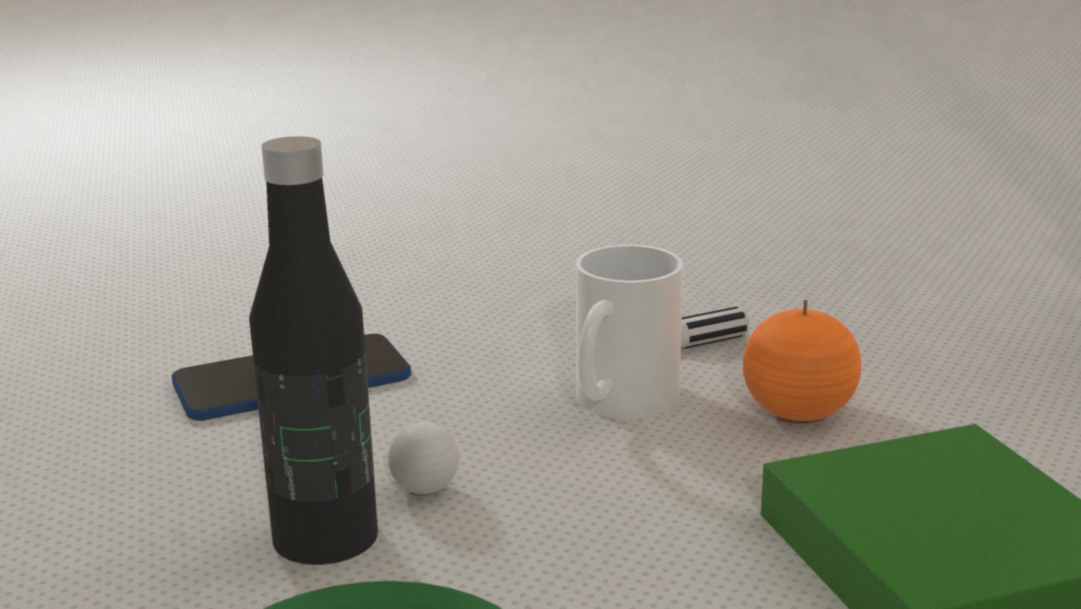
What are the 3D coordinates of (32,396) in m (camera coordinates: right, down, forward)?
(-0.357, 0.064, 0.951)

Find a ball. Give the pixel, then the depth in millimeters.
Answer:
(423, 458), 793 millimeters

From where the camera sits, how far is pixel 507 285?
3.718 feet

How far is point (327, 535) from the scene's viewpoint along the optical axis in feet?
2.432

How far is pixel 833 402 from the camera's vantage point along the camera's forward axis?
0.869 m

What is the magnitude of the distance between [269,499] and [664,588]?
222 mm

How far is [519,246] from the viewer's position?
4.012 feet

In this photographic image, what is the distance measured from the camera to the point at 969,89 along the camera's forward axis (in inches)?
68.85

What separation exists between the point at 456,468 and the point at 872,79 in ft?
3.871

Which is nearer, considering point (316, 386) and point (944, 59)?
point (316, 386)

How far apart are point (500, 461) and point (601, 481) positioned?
6.8cm

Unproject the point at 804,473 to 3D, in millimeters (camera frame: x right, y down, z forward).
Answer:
(149, 95, 763)

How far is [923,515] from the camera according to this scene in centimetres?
71.9

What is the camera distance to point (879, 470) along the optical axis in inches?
30.11

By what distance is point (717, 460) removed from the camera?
2.790ft

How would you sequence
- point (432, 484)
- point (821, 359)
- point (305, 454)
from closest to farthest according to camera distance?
point (305, 454) → point (432, 484) → point (821, 359)

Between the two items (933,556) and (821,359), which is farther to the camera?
(821,359)

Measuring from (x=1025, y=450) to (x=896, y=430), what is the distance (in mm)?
80
